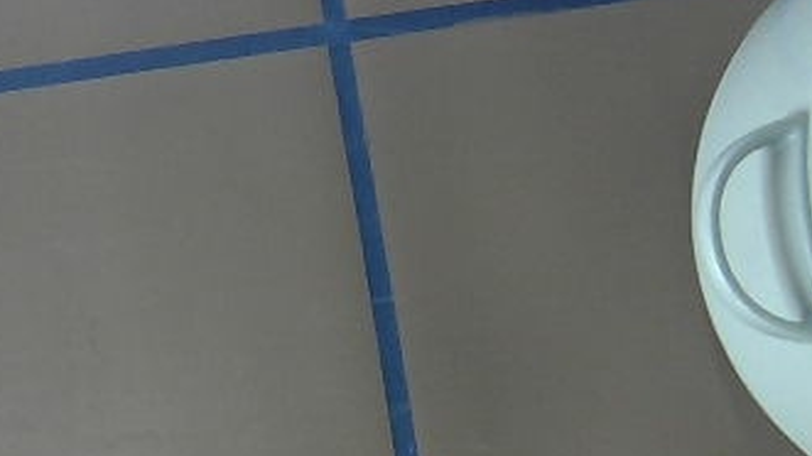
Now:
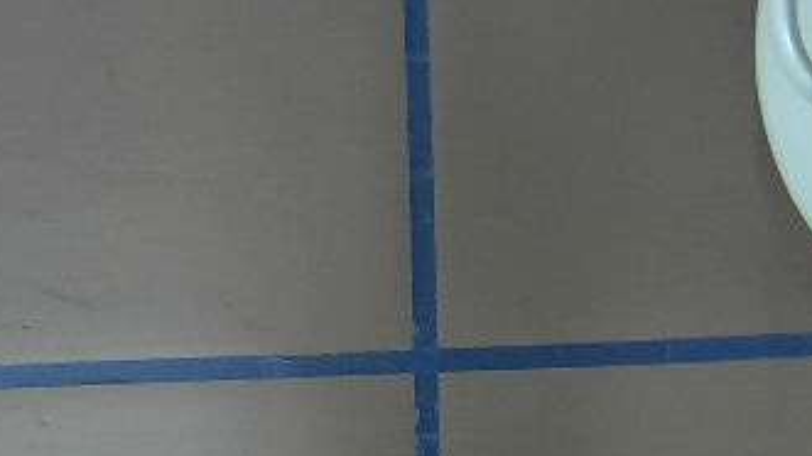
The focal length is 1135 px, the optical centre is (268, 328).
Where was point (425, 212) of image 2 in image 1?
[407, 443]
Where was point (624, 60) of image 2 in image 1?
[576, 281]
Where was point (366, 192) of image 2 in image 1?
[348, 430]
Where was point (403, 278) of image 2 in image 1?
out of view
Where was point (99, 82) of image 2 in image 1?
[83, 352]
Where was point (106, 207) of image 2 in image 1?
out of view
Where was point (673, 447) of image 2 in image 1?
out of view
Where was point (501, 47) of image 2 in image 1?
[459, 281]
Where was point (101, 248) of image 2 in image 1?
out of view
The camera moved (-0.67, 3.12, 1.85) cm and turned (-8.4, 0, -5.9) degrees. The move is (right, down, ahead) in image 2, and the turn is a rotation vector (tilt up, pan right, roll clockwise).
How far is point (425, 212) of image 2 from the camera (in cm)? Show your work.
In image 1: (407, 443)
Lens distortion: small
Corrected for the turn = (407, 443) rotated by (8.4, 0, 5.9) degrees = (402, 290)
Disparity in y = 290 − 212 = 78 px
Pixels from centre = 290 − 328 = -38 px
Depth = (focal length × move down − pixels from centre × move ahead) / disparity = (1135 × 3.12 − (-38) × 1.85) / 78 = (3541.2 − (-70.3)) / 78 = 3611.5 / 78 = 46.3 cm
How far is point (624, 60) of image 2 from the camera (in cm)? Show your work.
In image 1: (576, 281)
Lens distortion: small
Corrected for the turn = (576, 281) rotated by (8.4, 0, 5.9) degrees = (593, 145)
Disparity in y = 145 − 60 = 85 px
Pixels from centre = 145 − 328 = -183 px
Depth = (focal length × move down − pixels from centre × move ahead) / disparity = (1135 × 3.12 − (-183) × 1.85) / 85 = (3541.2 − (-338.55)) / 85 = 3879.75 / 85 = 45.6 cm
